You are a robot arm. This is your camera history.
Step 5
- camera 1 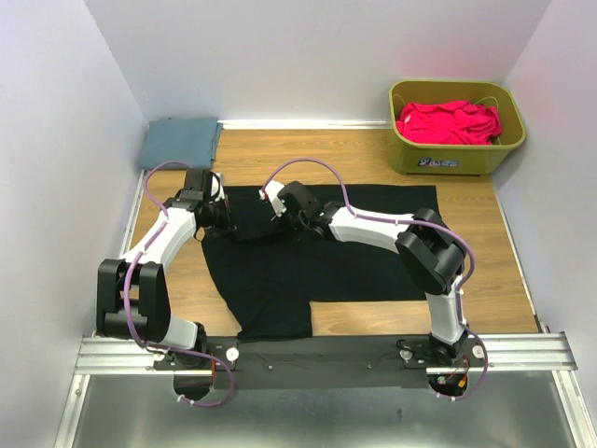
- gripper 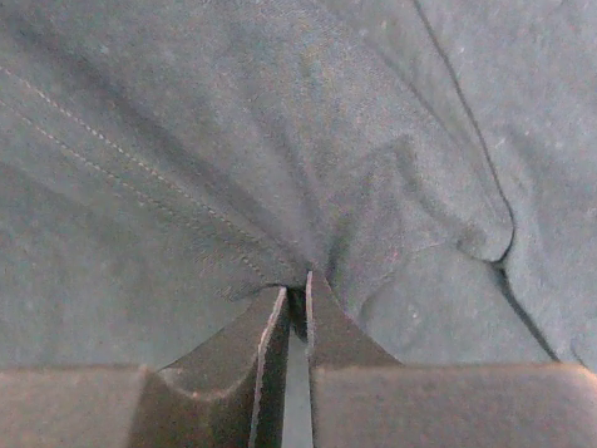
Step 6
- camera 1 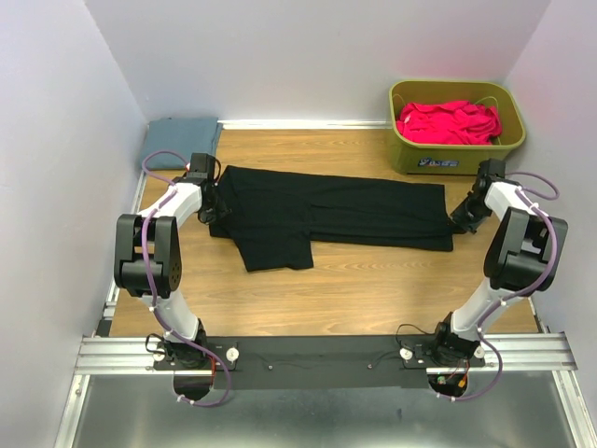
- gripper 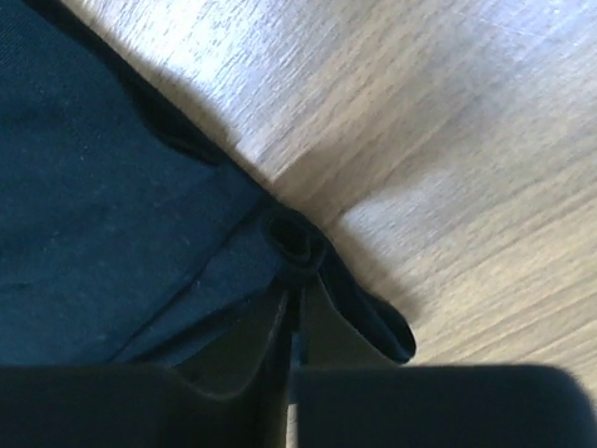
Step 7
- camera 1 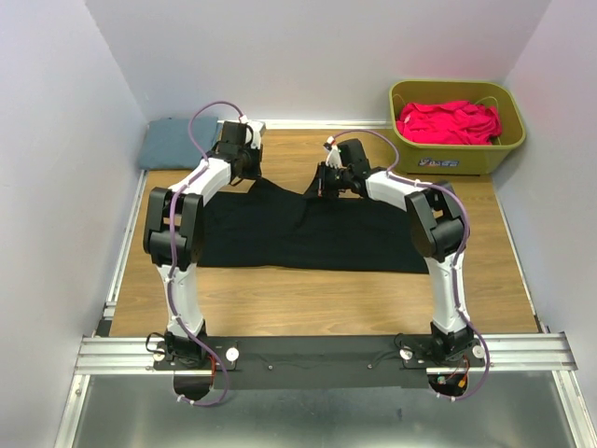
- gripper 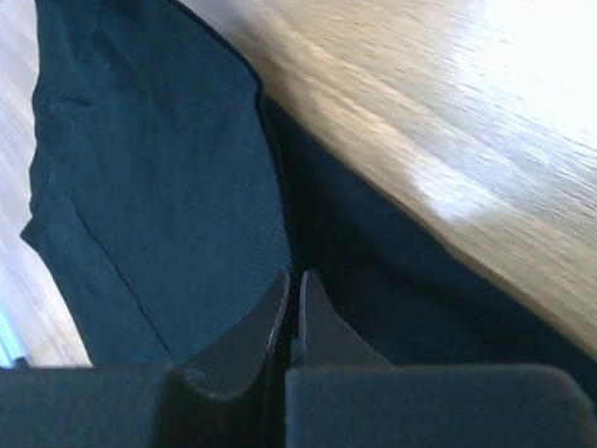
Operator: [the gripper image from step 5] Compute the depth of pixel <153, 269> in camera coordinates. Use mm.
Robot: 172
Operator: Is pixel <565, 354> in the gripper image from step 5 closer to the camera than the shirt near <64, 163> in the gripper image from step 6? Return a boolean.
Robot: false
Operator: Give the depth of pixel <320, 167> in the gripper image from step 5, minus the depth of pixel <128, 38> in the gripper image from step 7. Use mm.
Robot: -79
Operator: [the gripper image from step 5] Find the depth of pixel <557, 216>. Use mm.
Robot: 179
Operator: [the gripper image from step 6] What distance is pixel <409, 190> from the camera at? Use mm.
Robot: 146
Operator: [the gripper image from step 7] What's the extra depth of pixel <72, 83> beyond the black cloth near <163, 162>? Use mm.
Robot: 53
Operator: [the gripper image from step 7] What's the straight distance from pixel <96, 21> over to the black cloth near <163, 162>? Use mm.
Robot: 89
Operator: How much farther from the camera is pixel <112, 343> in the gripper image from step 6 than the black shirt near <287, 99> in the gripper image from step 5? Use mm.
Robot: 42
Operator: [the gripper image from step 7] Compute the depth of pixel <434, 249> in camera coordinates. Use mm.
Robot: 152
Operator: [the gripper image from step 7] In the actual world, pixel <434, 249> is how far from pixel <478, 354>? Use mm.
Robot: 34
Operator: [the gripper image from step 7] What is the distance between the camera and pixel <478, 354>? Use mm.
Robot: 146
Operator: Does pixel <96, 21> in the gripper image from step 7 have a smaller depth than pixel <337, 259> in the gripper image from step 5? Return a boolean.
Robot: false
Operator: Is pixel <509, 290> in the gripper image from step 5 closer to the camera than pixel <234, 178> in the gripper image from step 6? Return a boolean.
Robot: false
